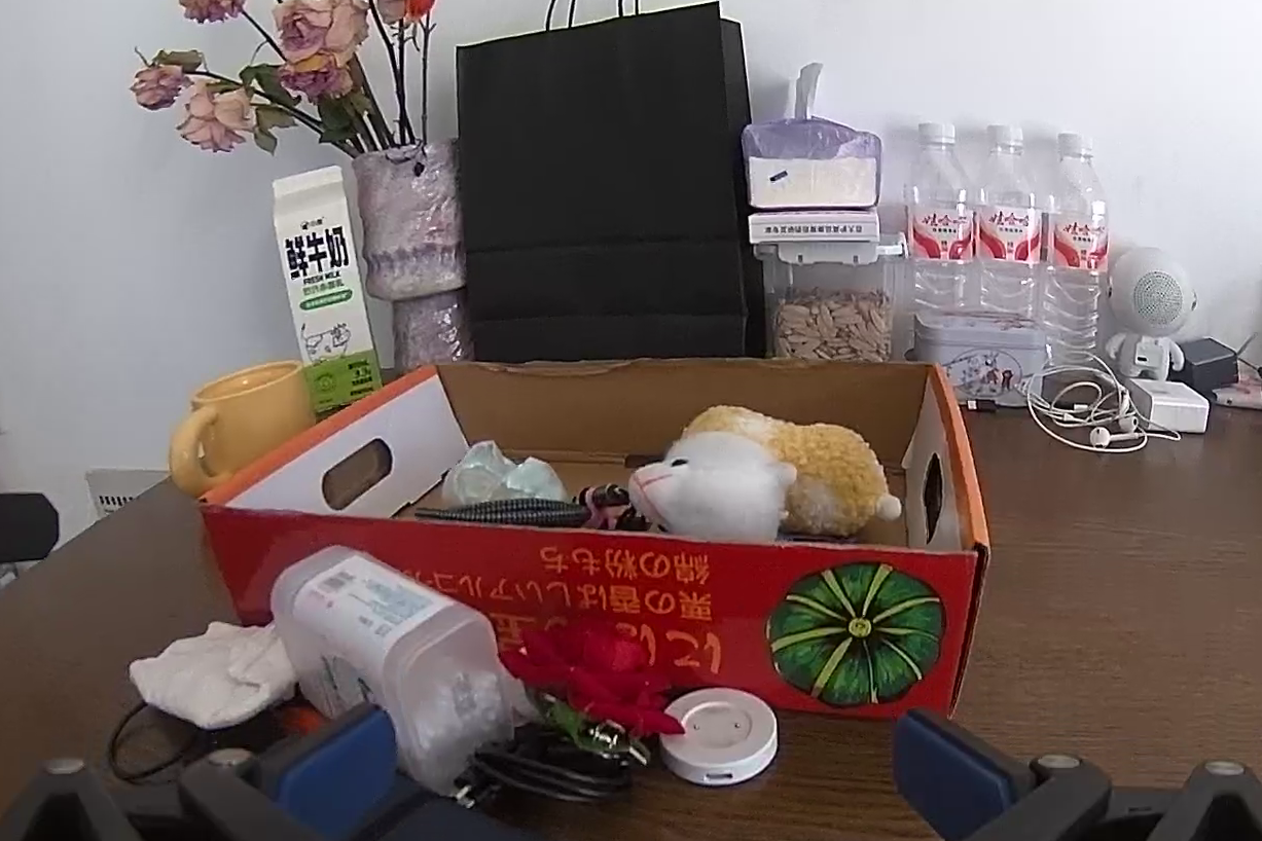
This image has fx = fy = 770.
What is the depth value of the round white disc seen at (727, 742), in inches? 9.7 in from the camera.
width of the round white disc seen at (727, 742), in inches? I'd estimate 1.5 in.
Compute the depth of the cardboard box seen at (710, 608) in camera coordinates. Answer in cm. Depth: 25.3 cm.
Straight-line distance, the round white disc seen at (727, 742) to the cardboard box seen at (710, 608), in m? Close to 0.045 m.
